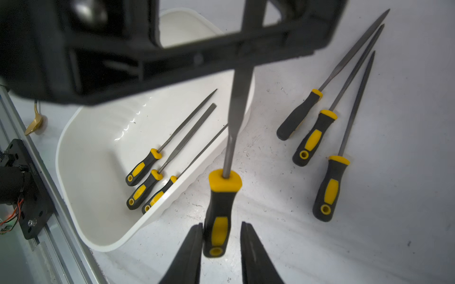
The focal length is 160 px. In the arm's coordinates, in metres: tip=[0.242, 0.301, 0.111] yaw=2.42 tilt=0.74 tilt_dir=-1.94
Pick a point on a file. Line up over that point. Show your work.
File: pixel (221, 197)
Spot straight below the gripper: (224, 232)
Error right in the picture ≈ 0.004 m
Error up in the picture ≈ 0.020 m
Picture right, in the arm's axes = (cos(yaw), sin(yaw)) = (cos(2.42), sin(2.42)) = (-0.751, 0.661)
Picture up, in the arm's axes = (-sin(yaw), cos(yaw)) = (-0.661, -0.751)
Move = error right · picture right + error up · picture up = 0.004 · (-0.751, 0.661) + 0.020 · (-0.661, -0.751) = (-0.016, -0.012) m
Target = tip + move = (0.242, 0.301) + (-0.016, -0.012) = (0.226, 0.289) m
Distance to move = √((-0.016)² + (-0.012)²) = 0.02000 m
Lined up already (within 0.02 m)? 0.02000 ≥ 0.02, so no
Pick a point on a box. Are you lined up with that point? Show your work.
Box: pixel (93, 160)
Spot straight below the gripper: (224, 232)
Error right in the picture ≈ -0.225 m
Error up in the picture ≈ 0.053 m
Picture right, in the arm's axes = (cos(yaw), sin(yaw)) = (cos(2.42), sin(2.42)) = (-0.751, 0.661)
Picture up, in the arm's axes = (-sin(yaw), cos(yaw)) = (-0.661, -0.751)
Move = error right · picture right + error up · picture up = -0.225 · (-0.751, 0.661) + 0.053 · (-0.661, -0.751) = (0.134, -0.189) m
Target = tip + move = (0.242, 0.301) + (0.134, -0.189) = (0.376, 0.112) m
Distance to move = √(0.134² + (-0.189)²) = 0.232 m
Lined up (within 0.02 m)? 0.232 ≥ 0.02, so no
